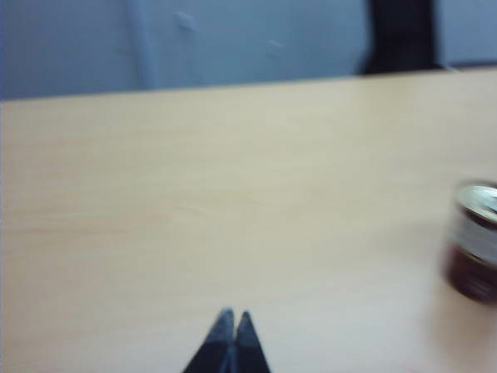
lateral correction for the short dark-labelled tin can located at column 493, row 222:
right
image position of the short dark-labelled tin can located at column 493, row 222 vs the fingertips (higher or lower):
higher
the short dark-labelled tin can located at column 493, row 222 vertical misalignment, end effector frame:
0.076 m down
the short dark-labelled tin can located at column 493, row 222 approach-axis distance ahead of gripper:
0.148 m
